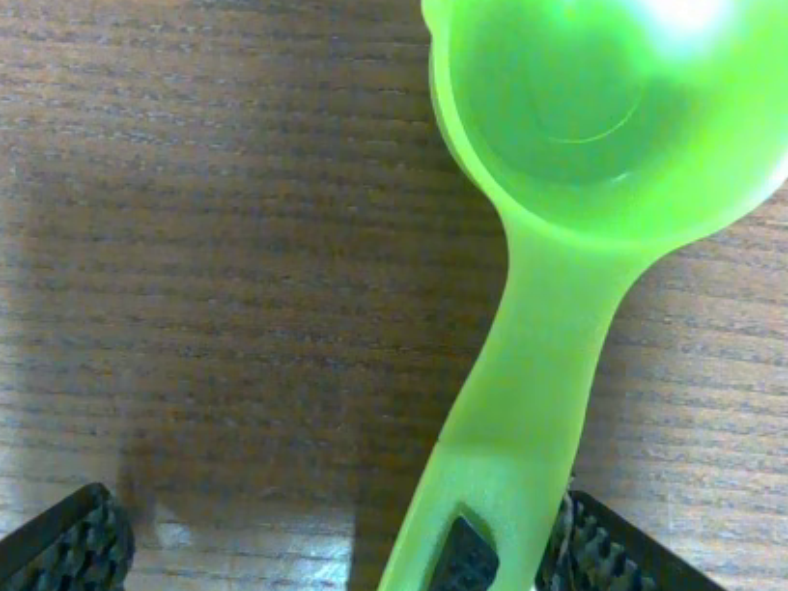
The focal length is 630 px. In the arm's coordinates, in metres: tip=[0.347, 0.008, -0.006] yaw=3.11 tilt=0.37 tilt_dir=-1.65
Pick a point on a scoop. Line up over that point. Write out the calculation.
Scoop: at (647, 78)
Going straight down, the gripper lands at: (330, 518)
Error right in the image ≈ 0.044 m
Error up in the image ≈ 0.066 m
Image right, in the arm's axes = (cos(yaw), sin(yaw)) = (cos(3.11), sin(3.11)) = (-1.000, 0.032)
Image up, in the arm's axes = (-sin(yaw), cos(yaw)) = (-0.032, -1.000)
Move = error right × image right + error up × image up = 0.044 × (-1.000, 0.032) + 0.066 × (-0.032, -1.000) = (-0.046, -0.065) m
New position = tip + move = (0.347, 0.008) + (-0.046, -0.065) = (0.301, -0.057) m
Distance to move = √((-0.046)² + (-0.065)²) = 0.080 m
Lined up to begin with (within 0.02 m)? 0.080 ≥ 0.02, so no
